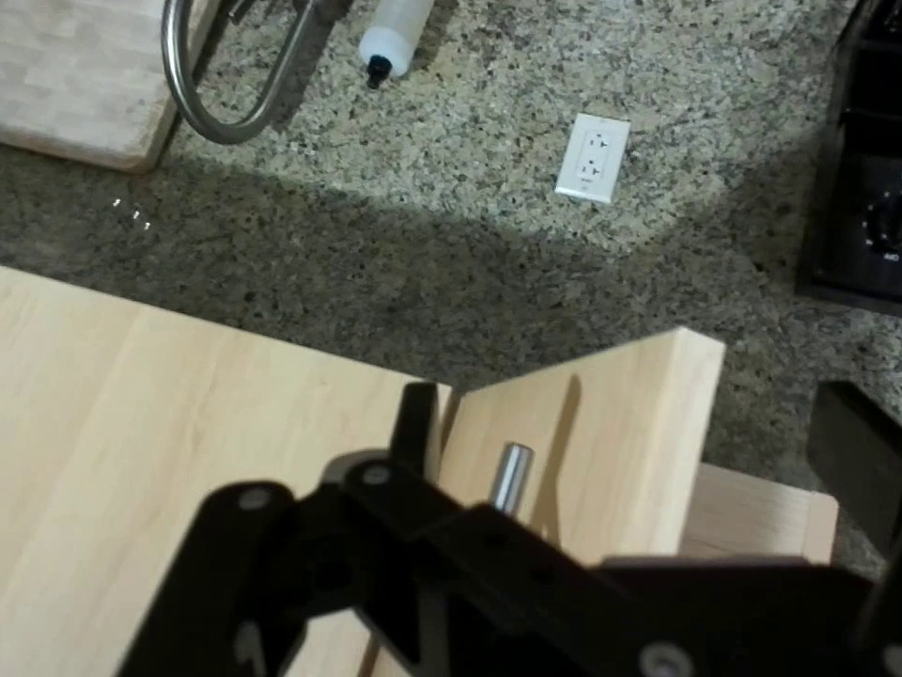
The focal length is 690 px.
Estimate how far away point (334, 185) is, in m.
0.86
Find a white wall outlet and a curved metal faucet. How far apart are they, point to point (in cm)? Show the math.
White wall outlet: pixel (589, 172), depth ≈ 83.3 cm
Curved metal faucet: pixel (225, 133), depth ≈ 77.0 cm
Difference in the image plane ≈ 41.5 cm
Depth difference = 83.3 - 77.0 = 6.3 cm
Straight-line distance = sqrt(difference in the image plane^2 + depth difference^2) = sqrt(41.5^2 + 6.3^2) = 42.0 cm
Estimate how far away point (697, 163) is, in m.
0.82
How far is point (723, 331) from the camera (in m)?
0.76
